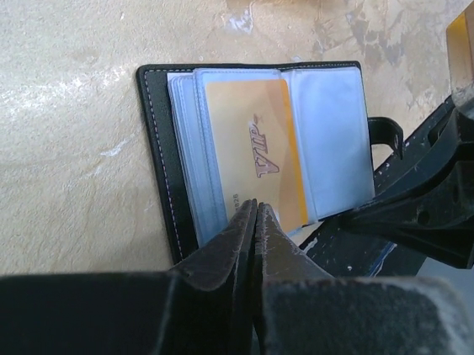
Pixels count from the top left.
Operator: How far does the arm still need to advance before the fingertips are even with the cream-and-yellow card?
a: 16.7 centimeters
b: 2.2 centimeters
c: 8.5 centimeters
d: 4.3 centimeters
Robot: d: 4.3 centimeters
